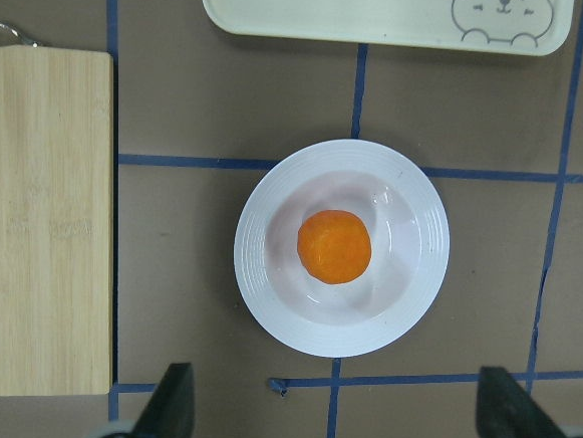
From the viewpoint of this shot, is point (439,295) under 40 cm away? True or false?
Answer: false
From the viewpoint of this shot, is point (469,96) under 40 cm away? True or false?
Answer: false
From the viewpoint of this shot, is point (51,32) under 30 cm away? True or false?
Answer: false
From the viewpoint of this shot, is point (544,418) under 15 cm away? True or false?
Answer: true
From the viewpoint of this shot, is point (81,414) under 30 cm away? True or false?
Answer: false
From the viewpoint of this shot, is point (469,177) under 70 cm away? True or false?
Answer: true
